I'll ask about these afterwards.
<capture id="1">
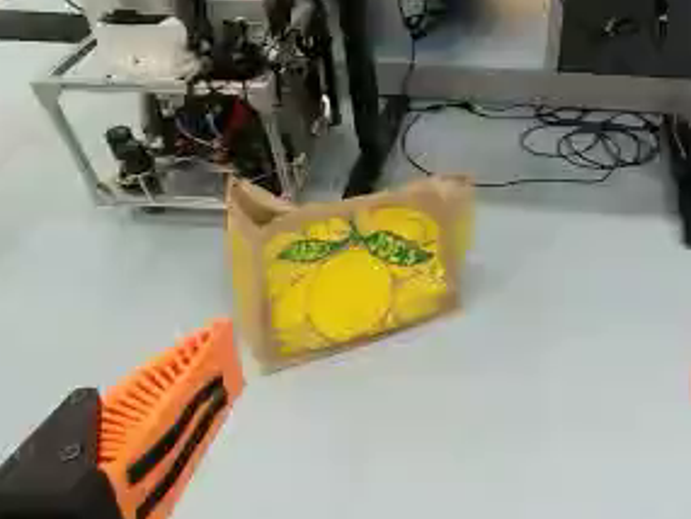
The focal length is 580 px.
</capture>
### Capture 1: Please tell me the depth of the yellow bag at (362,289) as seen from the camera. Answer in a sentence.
It's roughly 1.20 m from the lens.

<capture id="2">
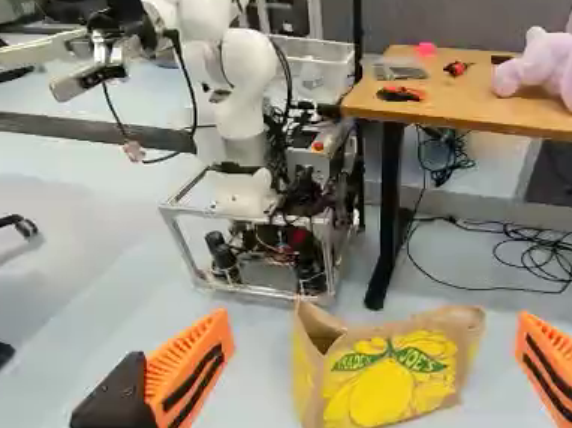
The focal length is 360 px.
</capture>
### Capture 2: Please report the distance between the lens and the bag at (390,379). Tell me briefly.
About 0.84 m.

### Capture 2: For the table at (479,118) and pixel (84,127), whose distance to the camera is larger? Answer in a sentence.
The farther one is pixel (84,127).

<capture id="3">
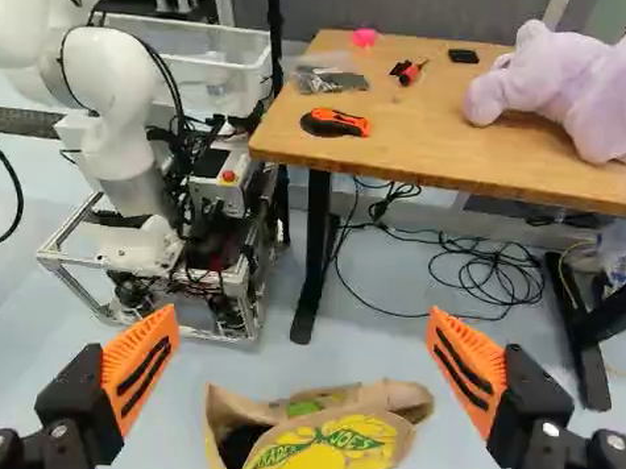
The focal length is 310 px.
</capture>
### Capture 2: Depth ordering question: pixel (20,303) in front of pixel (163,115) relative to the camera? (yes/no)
yes

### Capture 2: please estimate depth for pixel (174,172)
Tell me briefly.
Estimated at 2.20 m.

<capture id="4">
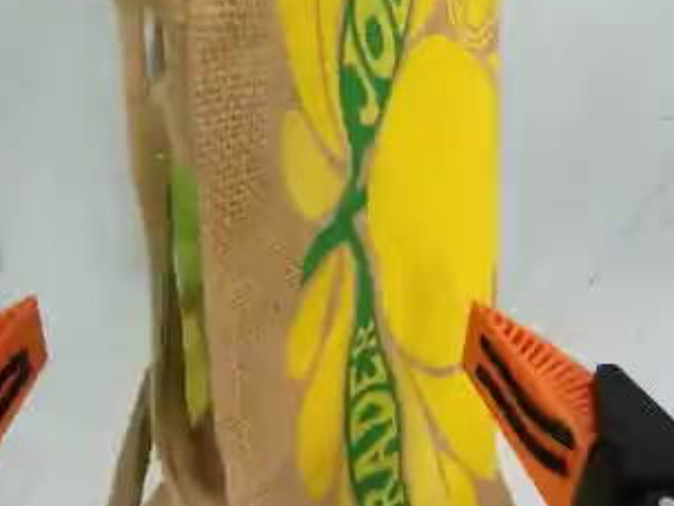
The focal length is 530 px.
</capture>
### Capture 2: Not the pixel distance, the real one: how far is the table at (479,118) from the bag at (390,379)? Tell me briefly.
Around 0.66 m.

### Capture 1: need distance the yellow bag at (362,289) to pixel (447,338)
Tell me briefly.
About 0.21 m.

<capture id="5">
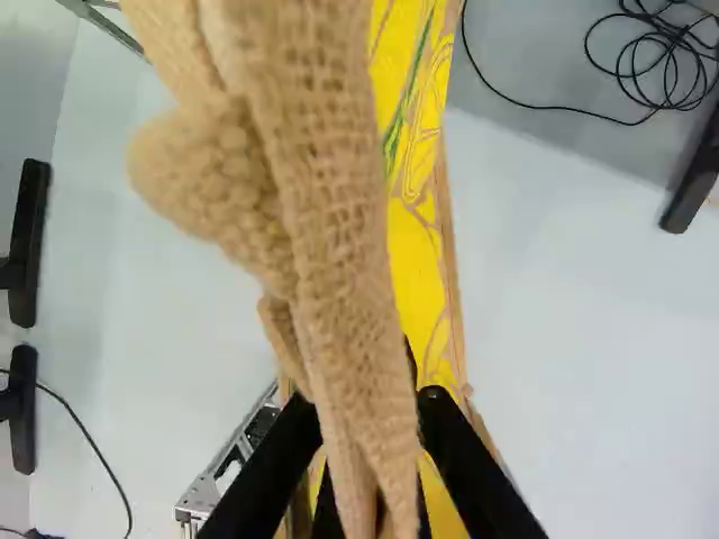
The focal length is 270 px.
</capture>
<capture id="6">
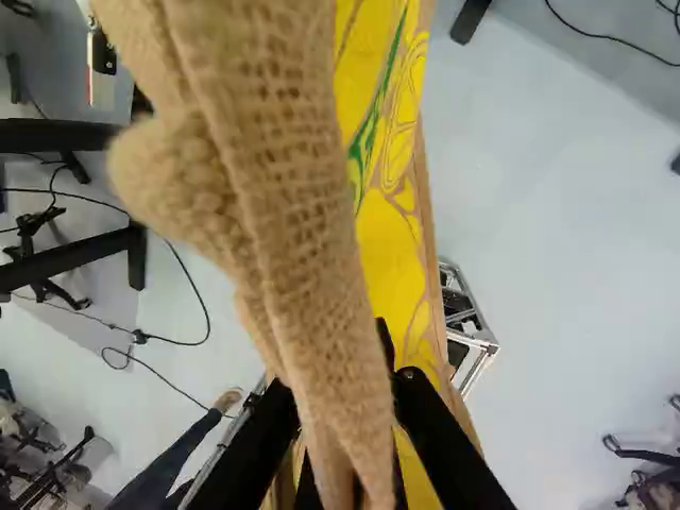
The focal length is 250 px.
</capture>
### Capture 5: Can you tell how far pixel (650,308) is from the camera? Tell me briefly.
Somewhere near 0.85 m.

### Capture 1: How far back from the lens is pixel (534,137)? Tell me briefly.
Somewhere near 1.69 m.

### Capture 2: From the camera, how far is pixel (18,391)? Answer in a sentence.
That's 1.21 m.

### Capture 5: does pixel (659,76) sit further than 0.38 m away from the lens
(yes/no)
yes

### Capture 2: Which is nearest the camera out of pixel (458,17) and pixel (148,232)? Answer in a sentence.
Pixel (458,17) is closer to the camera.

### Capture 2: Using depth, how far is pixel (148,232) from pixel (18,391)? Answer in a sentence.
I get 0.74 m.

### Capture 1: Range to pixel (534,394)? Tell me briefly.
About 1.09 m.

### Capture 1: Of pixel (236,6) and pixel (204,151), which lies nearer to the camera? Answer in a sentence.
Pixel (236,6) is in front.

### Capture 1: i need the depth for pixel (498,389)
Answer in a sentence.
The depth is 1.12 m.

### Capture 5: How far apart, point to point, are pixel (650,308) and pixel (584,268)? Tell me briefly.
About 0.27 m apart.

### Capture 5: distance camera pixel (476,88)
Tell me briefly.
Somewhere near 0.76 m.

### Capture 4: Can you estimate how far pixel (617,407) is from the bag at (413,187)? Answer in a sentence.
I get 0.13 m.

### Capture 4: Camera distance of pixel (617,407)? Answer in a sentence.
The depth is 0.14 m.

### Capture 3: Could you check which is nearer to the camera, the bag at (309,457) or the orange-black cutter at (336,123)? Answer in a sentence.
The orange-black cutter is the nearer one.

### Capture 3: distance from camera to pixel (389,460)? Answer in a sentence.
It's roughly 0.73 m from the lens.

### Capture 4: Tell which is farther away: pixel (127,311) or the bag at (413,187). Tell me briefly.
Pixel (127,311).

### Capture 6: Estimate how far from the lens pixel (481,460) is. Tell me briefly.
0.09 m from the camera.

